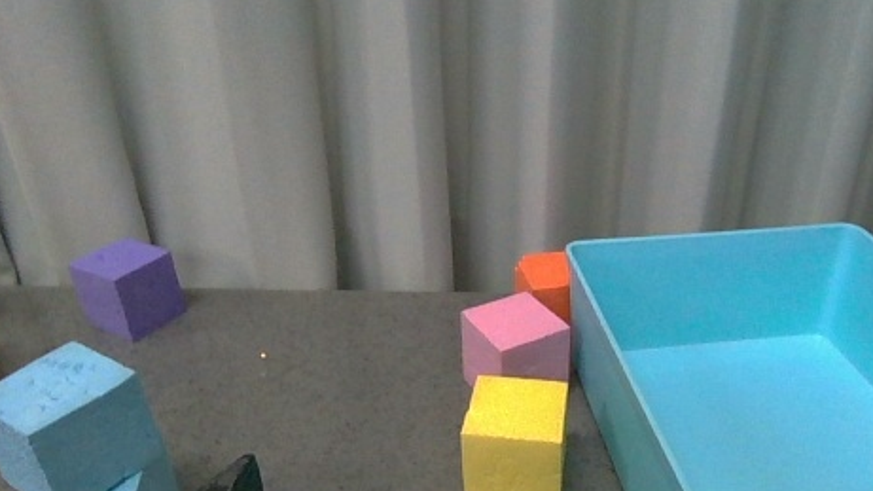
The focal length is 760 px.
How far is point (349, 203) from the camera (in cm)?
70.1
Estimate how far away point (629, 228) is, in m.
0.733
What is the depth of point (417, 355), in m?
0.621
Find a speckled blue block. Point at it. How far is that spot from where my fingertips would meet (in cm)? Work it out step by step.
Where the fingertips would meet: at (554, 476), depth ≈ 10.0 cm
Speckled blue block: at (67, 425), depth ≈ 37.0 cm
Ahead = object depth - fingertip depth = 37.0 - 10.0 = 27.0 cm
Right of the fingertips ≈ -22.0 cm
Down from the fingertips ≈ 3.6 cm
Straight-line distance = sqrt(ahead^2 + right^2 + down^2) = sqrt(27.0^2 + (-22.0)^2 + 3.6^2) = 35.0 cm
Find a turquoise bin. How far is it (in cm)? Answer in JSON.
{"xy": [762, 368], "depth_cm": 59.7}
